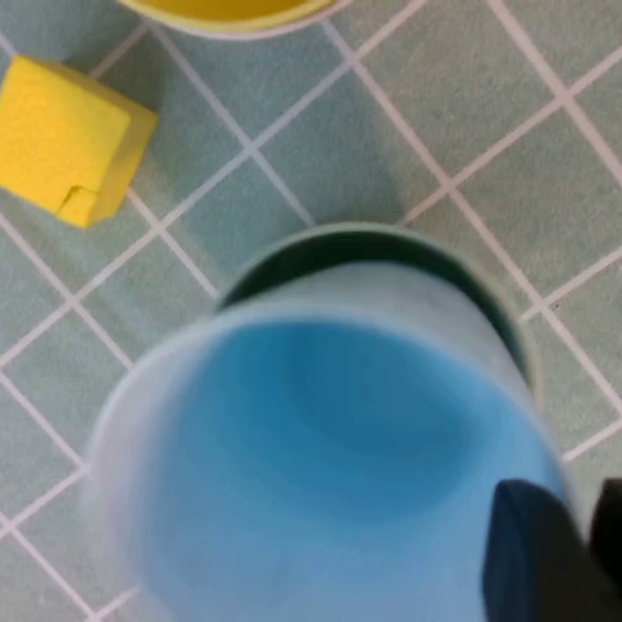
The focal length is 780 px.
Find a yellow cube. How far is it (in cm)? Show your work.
Position in the image: (64, 143)
Edge pixels: (33, 202), (91, 79)
Size in the image = sqrt((91 - 33)**2 + (202 - 79)**2) = 136 px
Real size ~ 4.6 cm
Depth = focal length * real size / size in the image = 780 * 4.6 / 136 = 26.4 cm
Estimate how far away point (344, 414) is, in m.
0.271
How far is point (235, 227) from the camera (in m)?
0.289
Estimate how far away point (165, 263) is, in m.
0.296
